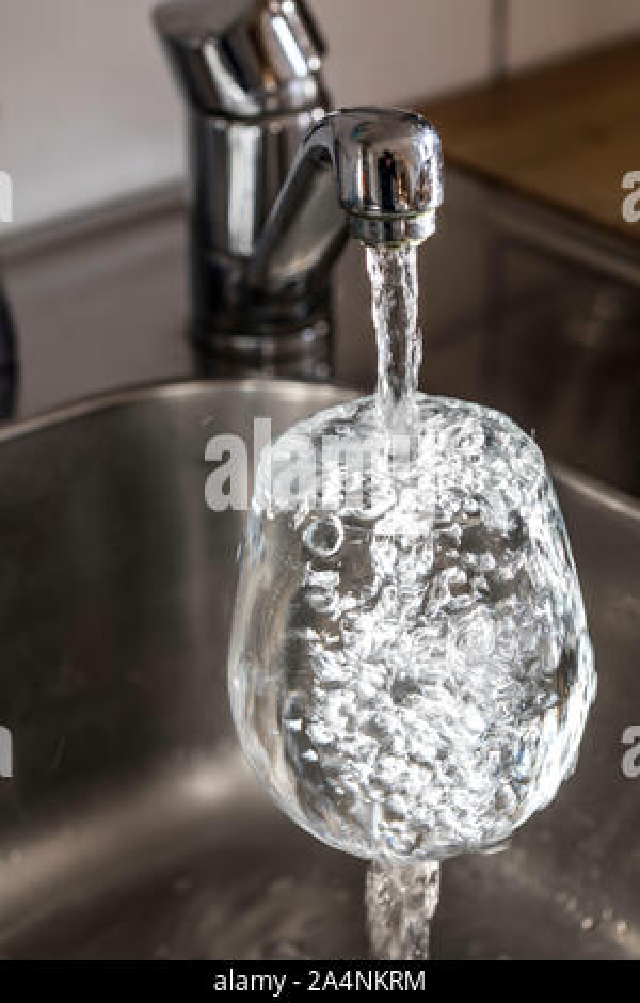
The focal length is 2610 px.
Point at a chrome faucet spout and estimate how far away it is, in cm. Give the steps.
Pixel: (350, 193)
Edge pixels: (252, 276), (432, 126)
Apparent size = √((432 − 252)² + (276 − 126)²) = 234 px
Physical size ≈ 7.3 cm
Depth = focal length × physical size ÷ apparent size = 2610 × 7.3 ÷ 234 = 81.4 cm
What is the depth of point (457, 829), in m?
0.793
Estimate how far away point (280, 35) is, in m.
0.998
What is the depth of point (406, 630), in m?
0.782
